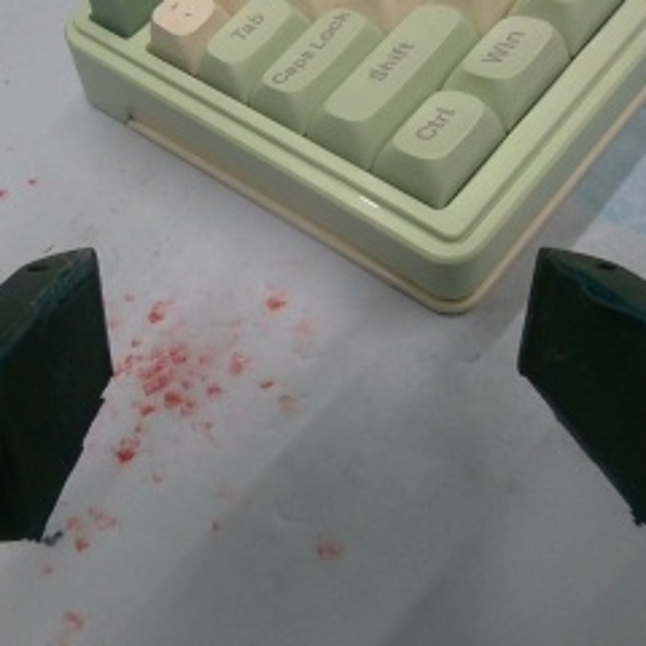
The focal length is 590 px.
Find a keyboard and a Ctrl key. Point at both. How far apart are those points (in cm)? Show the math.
Keyboard: pixel (405, 119), depth ≈ 12.5 cm
Ctrl key: pixel (450, 135), depth ≈ 11.4 cm
Gap across the image ≈ 1.0 cm
Depth gap = 12.5 - 11.4 = 1.1 cm
Straight-line distance = sqrt(gap across the image^2 + depth gap^2) = sqrt(1.0^2 + 1.1^2) = 1.5 cm
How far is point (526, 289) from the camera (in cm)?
12.7
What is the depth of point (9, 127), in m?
0.21
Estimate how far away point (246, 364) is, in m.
0.14
